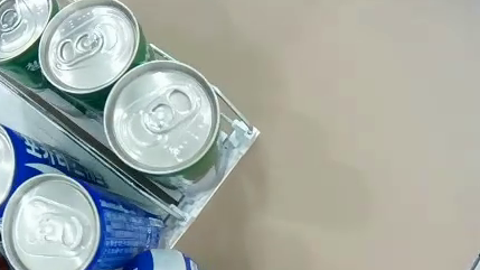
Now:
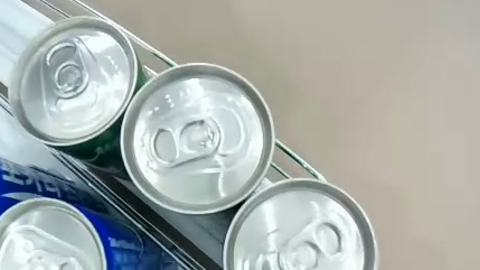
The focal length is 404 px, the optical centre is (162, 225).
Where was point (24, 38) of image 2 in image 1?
out of view
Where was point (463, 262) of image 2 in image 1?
[386, 181]
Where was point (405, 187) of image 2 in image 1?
[320, 114]
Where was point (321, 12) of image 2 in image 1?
out of view
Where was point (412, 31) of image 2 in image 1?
out of view
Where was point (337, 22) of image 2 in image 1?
out of view
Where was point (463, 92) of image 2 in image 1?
[378, 32]
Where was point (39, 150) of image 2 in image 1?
[9, 103]
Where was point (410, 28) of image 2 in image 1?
out of view
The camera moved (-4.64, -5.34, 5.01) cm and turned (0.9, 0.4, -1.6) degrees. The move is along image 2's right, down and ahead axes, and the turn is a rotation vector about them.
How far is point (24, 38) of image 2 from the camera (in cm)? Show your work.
Match in image 1: out of view, so can't triangulate
Depth by eye ≈ 29.3 cm
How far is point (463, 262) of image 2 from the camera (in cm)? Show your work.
Match in image 1: (386, 181)
Lens distortion: too large to triangulate
Depth by eye ≈ 24.3 cm
